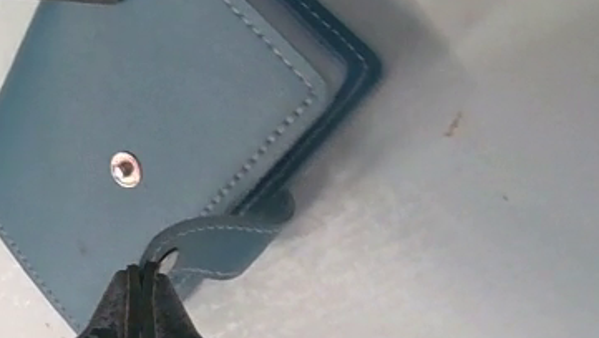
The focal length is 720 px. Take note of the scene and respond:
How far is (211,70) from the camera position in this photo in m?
0.153

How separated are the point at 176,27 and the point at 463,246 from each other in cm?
8.1

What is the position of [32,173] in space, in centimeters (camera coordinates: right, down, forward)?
(-7.2, 0.1, 18.4)

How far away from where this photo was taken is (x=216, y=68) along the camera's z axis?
153mm

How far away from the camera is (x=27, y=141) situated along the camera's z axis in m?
0.182

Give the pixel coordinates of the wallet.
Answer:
[168,105]

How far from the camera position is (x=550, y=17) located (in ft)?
0.491

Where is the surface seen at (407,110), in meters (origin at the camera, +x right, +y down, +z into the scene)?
(0.022, -0.013, 0.166)

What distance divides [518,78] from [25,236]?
0.130 m

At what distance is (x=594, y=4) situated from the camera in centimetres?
14.6

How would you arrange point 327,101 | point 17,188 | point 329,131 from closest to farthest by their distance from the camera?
point 327,101 → point 329,131 → point 17,188

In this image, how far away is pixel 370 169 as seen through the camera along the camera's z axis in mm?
174

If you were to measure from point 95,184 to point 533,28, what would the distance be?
103 mm

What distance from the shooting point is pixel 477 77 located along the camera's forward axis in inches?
6.24

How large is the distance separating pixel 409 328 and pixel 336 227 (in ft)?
0.101

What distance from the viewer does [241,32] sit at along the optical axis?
0.486 ft

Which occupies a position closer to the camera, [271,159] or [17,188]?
[271,159]

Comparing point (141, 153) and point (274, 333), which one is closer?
point (141, 153)
